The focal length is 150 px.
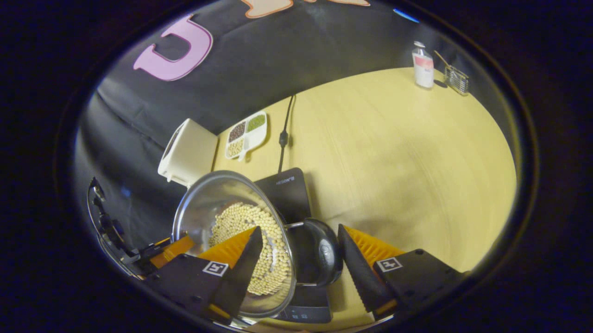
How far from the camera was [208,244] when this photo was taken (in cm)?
23.5

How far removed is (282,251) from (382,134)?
0.294 meters

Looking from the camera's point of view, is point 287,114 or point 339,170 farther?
point 287,114

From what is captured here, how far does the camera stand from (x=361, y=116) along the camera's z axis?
293mm

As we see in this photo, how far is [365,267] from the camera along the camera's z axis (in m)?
0.069

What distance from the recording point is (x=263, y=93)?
398 mm

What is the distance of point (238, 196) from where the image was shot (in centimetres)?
23.0

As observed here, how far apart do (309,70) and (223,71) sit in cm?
24.3

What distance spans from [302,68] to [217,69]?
241mm

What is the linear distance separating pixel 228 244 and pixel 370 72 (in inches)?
22.94

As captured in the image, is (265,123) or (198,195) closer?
(198,195)

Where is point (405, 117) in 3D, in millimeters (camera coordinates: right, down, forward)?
(237, -132, 242)

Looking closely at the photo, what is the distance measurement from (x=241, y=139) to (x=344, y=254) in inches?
16.14

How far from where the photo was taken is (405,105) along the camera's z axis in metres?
0.250

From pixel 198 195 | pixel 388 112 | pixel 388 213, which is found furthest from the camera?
pixel 388 112

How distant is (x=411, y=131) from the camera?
225mm

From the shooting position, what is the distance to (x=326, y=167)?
0.280 m

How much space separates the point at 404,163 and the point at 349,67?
1.196 ft

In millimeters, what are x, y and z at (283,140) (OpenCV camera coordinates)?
(-28, -73, 317)

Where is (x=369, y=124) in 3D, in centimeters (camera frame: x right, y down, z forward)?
(15.5, -11.2, 27.6)

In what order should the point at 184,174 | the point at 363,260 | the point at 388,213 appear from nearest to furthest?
the point at 363,260 < the point at 388,213 < the point at 184,174

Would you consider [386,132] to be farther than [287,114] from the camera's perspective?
No

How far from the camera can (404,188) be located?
197 millimetres
